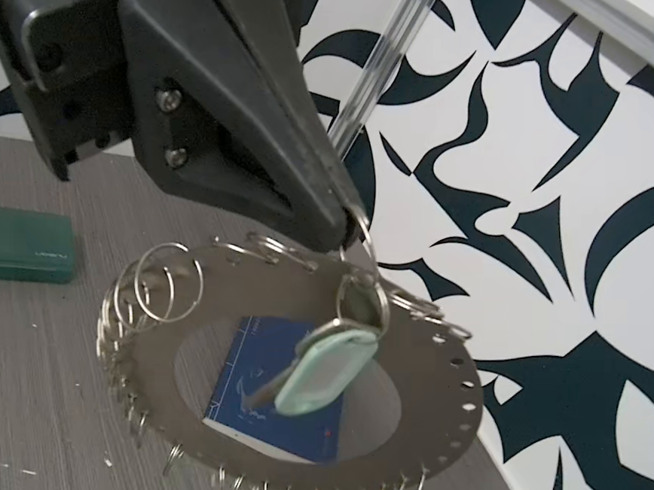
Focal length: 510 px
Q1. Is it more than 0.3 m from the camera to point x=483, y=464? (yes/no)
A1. Yes

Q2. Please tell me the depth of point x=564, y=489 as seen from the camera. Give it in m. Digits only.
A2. 0.586

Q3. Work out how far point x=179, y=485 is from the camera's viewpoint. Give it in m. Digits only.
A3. 0.396

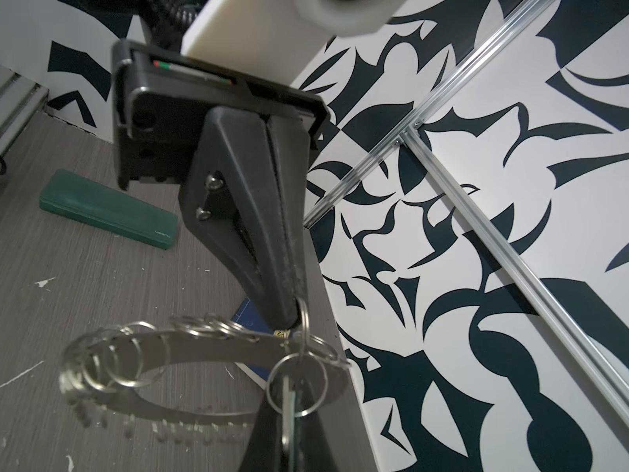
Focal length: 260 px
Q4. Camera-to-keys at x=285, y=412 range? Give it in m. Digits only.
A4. 0.074

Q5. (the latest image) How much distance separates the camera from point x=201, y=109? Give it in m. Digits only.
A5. 0.095

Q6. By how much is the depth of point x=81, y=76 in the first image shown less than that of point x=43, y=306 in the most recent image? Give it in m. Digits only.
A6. 0.162

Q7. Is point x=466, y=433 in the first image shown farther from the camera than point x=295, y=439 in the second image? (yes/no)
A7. Yes

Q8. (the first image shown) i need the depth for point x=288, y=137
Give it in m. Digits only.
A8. 0.135

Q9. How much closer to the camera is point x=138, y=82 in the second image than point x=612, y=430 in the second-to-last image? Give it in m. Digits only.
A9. 0.479

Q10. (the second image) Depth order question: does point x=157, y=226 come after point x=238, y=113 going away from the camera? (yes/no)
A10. Yes

